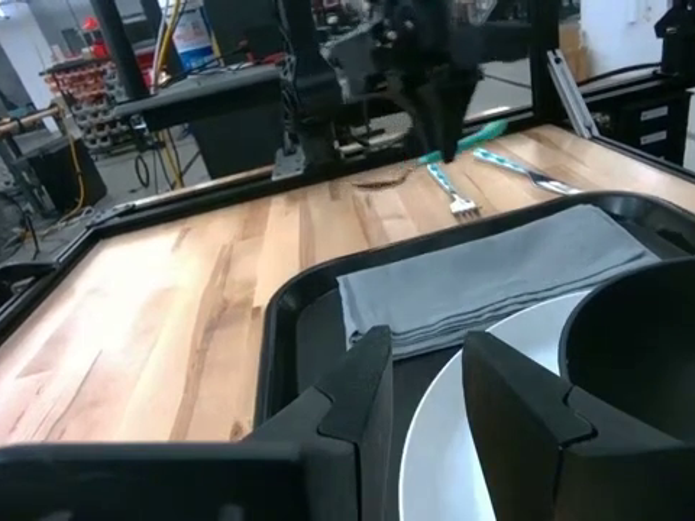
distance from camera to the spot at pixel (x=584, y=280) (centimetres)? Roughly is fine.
34 centimetres
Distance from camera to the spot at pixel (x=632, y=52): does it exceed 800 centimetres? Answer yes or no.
No
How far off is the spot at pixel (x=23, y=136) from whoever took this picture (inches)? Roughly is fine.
141 inches
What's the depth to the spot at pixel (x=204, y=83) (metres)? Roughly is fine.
1.01 metres
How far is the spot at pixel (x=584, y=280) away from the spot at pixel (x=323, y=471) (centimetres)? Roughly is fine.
35 centimetres
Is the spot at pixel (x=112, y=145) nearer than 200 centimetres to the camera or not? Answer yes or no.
No
